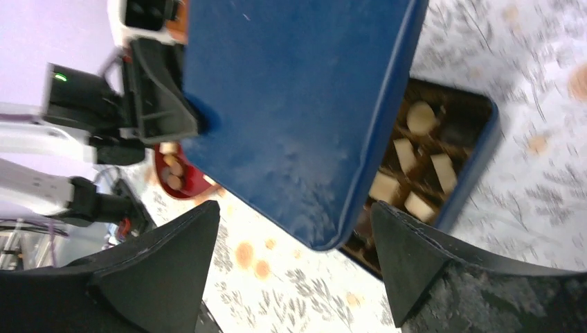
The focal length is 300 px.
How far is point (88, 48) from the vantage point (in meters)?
0.74

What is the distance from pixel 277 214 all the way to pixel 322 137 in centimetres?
6.6

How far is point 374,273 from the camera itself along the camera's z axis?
0.27 metres

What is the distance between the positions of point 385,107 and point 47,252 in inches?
46.74

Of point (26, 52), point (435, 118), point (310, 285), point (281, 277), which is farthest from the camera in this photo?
point (26, 52)

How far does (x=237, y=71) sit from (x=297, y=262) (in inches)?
10.14

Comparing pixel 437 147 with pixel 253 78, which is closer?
pixel 253 78

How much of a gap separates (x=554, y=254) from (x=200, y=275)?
27.6 centimetres

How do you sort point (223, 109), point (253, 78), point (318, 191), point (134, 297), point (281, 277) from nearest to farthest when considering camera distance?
point (134, 297), point (318, 191), point (253, 78), point (223, 109), point (281, 277)

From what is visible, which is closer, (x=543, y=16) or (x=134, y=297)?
(x=134, y=297)

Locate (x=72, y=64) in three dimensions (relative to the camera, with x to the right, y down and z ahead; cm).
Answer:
(-55.2, -26.0, 72.9)

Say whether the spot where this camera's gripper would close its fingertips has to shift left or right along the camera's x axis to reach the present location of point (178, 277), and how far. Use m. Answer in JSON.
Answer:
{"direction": "left", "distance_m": 0.039}

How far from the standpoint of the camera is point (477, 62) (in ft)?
1.01

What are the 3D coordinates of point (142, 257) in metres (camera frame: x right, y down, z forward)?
(-0.041, 0.023, 0.079)

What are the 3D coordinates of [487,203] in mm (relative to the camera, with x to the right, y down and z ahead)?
(177, 31, 275)

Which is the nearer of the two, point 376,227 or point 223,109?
point 376,227

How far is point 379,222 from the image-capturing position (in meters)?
0.14

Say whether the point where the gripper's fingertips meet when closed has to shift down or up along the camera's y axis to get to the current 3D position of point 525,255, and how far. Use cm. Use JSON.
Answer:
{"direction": "down", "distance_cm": 5.4}

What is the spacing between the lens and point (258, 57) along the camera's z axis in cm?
19.7

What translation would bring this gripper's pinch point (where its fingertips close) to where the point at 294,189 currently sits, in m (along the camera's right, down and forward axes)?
(0.000, -0.006, 0.041)

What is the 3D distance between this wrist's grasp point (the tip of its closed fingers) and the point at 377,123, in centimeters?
5.9

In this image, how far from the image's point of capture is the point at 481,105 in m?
0.26

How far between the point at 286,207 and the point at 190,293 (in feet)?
0.31

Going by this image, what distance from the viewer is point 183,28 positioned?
1.032ft

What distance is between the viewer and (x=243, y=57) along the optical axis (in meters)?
0.21

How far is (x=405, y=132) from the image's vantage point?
1.023 ft

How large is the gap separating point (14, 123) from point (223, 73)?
295mm
